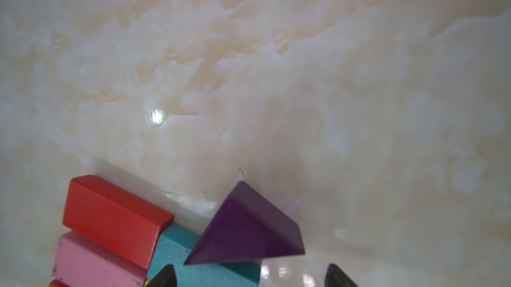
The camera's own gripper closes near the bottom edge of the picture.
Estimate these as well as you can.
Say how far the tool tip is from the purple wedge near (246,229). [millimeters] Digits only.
26

